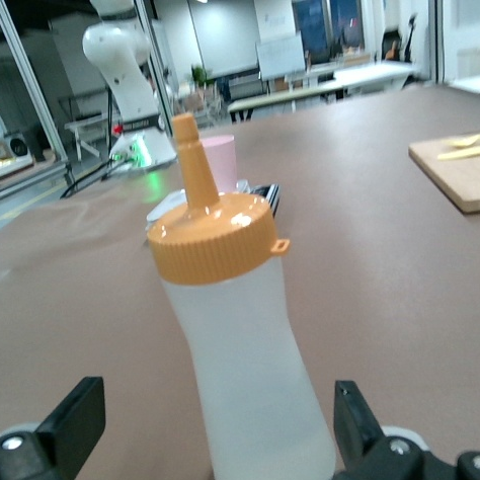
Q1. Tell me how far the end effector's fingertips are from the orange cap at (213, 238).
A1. 6.7 cm.

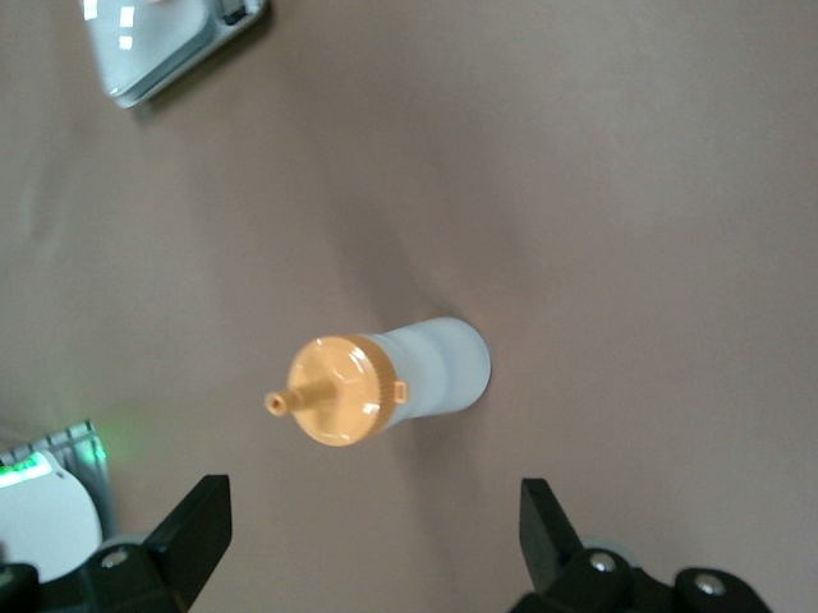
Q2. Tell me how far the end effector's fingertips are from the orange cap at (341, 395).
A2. 7.7 cm.

